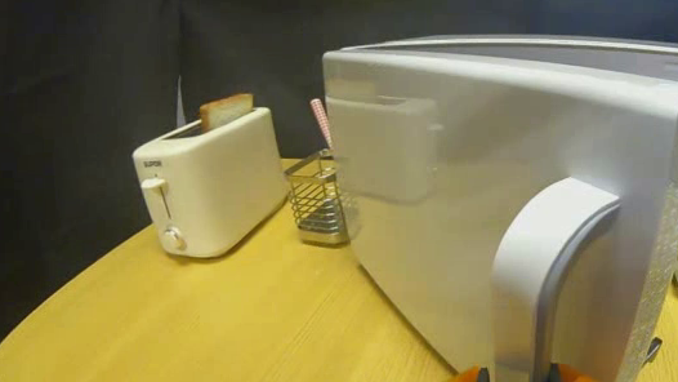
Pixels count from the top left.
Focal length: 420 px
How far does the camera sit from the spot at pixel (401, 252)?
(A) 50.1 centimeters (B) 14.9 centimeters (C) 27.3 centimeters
C
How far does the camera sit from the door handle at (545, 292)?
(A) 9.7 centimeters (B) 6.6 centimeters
A
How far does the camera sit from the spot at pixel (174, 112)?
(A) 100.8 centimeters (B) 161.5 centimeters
A
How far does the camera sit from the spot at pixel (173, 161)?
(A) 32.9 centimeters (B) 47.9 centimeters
B
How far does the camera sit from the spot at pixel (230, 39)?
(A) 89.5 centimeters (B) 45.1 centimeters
A
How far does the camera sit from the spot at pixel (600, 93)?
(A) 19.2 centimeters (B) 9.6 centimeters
B
